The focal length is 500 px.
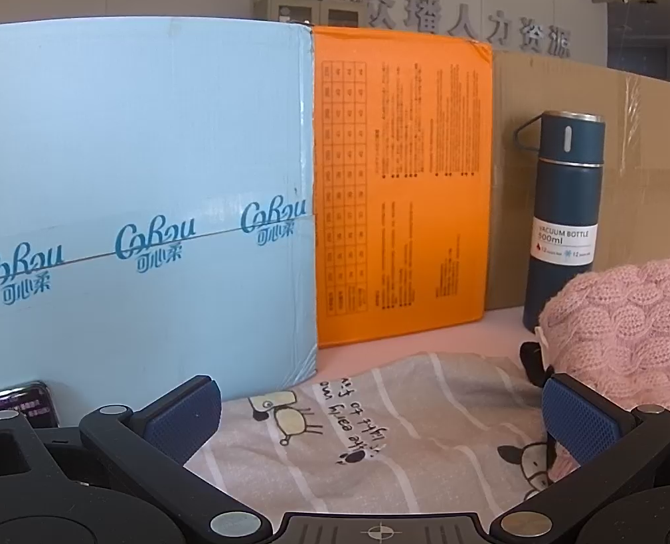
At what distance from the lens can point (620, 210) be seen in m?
0.538

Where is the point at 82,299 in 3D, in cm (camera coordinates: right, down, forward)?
(-15.5, 1.8, 27.6)

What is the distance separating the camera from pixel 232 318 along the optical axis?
0.348 meters

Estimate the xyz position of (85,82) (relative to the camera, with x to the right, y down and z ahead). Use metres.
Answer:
(-0.147, -0.107, 0.247)

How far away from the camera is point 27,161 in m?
0.237

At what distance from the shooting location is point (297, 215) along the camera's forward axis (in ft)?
1.188

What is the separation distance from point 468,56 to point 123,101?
0.318 metres

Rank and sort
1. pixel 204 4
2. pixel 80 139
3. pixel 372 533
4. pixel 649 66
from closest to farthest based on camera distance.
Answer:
pixel 372 533 → pixel 80 139 → pixel 204 4 → pixel 649 66

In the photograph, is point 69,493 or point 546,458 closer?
point 69,493

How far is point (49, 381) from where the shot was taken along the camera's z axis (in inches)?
10.62

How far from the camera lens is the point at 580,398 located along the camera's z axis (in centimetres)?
10.8

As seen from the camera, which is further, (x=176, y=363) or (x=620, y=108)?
(x=620, y=108)

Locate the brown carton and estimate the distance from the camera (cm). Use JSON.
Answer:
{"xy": [634, 173], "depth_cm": 52.8}

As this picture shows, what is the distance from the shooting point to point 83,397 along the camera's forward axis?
286 mm

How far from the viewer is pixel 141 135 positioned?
0.907ft

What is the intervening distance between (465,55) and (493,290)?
24.7cm

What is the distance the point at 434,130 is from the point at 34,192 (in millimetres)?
340

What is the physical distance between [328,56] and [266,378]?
0.269 metres
